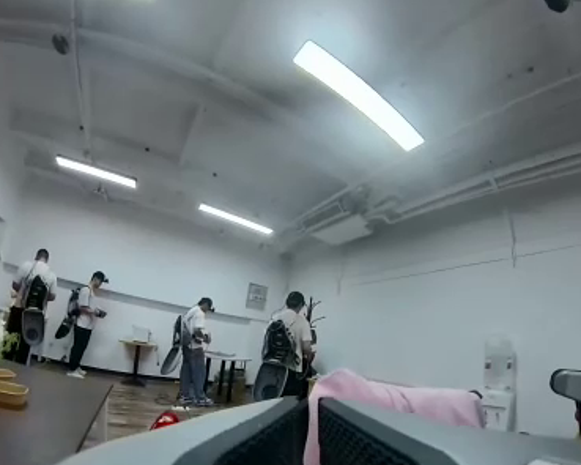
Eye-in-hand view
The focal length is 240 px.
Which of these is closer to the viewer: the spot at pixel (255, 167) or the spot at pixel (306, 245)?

the spot at pixel (255, 167)

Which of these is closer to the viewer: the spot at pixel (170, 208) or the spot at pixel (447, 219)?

the spot at pixel (447, 219)

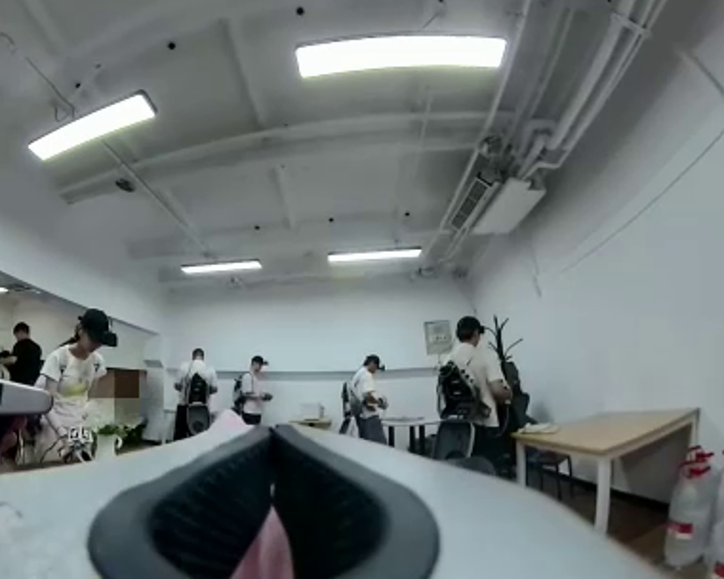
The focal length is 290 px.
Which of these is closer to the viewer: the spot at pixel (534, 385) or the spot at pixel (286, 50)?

the spot at pixel (286, 50)

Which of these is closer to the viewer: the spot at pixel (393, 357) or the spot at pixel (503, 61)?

the spot at pixel (503, 61)

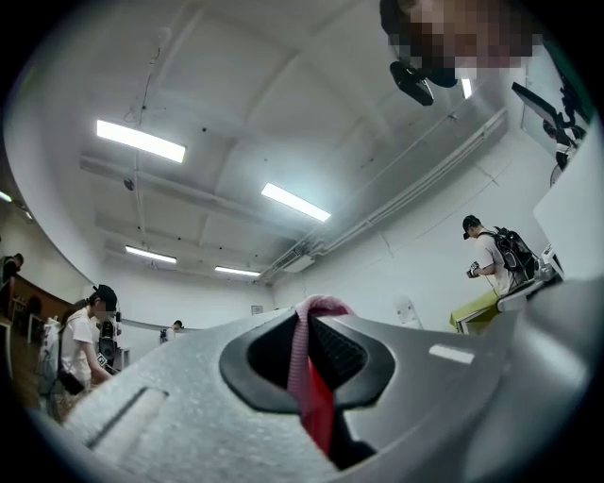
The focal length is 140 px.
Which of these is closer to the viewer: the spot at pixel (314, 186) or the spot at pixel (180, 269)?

the spot at pixel (314, 186)

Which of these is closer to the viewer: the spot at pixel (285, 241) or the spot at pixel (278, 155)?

the spot at pixel (278, 155)

